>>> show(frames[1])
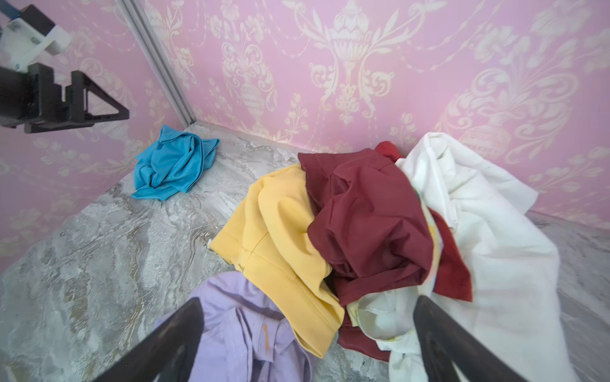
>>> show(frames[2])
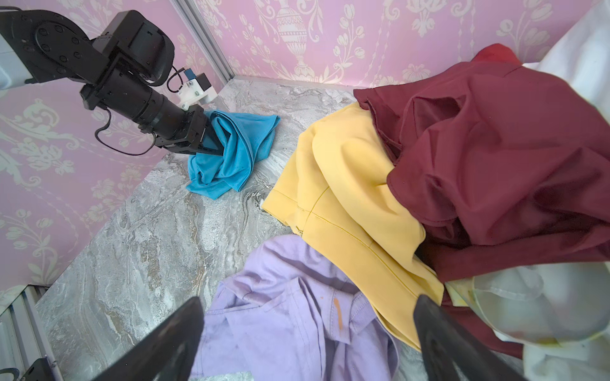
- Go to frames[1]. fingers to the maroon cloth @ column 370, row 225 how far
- The Euclidean distance from the gripper fingertips to the maroon cloth @ column 370, row 225 is 0.191 m.
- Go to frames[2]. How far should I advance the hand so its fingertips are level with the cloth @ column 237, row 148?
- The along-axis distance from the fingertips to the cloth @ column 237, row 148 works out to 0.357 m.
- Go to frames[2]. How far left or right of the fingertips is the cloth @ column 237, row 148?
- The left-right offset of the cloth @ column 237, row 148 with respect to the end effector is 0.133 m to the left.
